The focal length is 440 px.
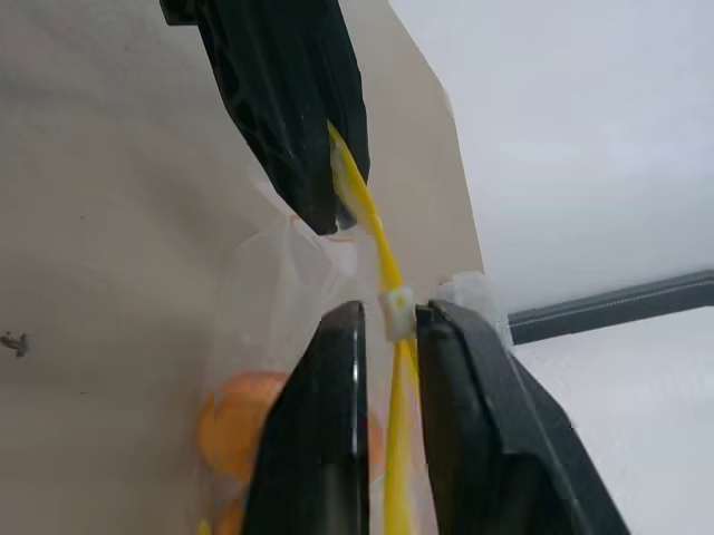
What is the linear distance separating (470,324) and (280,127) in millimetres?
63

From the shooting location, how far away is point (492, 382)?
2.48 inches

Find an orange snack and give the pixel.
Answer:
(240, 417)

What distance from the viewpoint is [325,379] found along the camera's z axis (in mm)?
66

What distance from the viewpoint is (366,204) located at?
110mm

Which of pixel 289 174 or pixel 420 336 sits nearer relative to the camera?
pixel 420 336

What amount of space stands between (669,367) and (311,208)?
82.8 centimetres

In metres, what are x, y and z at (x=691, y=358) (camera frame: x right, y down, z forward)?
(0.558, 0.151, 0.713)

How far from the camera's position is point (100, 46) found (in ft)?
0.66

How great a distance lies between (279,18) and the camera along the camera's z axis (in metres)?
0.09

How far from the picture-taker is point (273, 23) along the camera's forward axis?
0.10m

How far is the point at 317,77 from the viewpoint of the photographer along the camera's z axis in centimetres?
10.2

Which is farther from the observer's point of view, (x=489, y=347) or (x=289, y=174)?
(x=289, y=174)

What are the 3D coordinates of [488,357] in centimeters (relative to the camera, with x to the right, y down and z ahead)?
(2.1, 1.4, 6.8)

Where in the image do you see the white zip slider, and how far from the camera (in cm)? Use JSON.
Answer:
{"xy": [395, 312], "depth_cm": 9.4}

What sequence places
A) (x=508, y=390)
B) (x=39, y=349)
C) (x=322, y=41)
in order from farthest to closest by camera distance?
(x=39, y=349) > (x=322, y=41) > (x=508, y=390)

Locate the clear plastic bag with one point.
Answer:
(279, 336)

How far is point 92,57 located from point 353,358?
0.673 ft

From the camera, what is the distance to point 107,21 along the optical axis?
20.8cm
